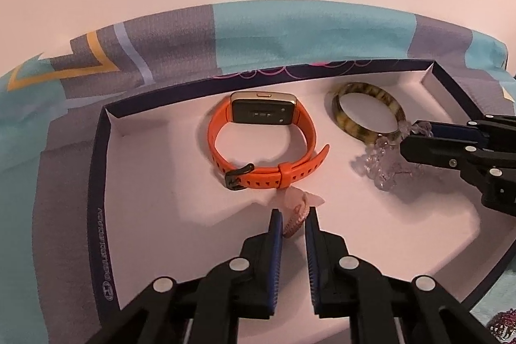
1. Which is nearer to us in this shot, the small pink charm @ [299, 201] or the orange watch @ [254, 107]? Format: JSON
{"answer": "small pink charm"}
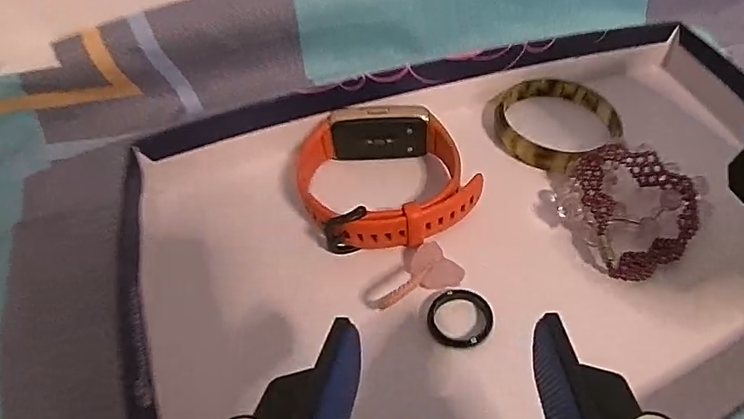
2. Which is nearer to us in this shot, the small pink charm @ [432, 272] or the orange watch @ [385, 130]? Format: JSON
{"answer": "small pink charm"}
